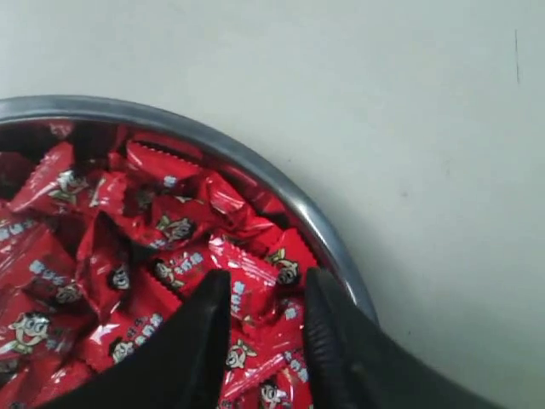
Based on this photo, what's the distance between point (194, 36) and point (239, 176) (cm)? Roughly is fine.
Approx. 7 cm
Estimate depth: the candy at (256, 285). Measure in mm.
Approx. 156 mm
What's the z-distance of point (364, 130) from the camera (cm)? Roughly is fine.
Approx. 20 cm
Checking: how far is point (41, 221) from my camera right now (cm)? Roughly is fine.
Approx. 16 cm
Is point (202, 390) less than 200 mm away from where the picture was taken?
Yep
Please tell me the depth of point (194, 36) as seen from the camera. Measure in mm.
Approx. 191 mm
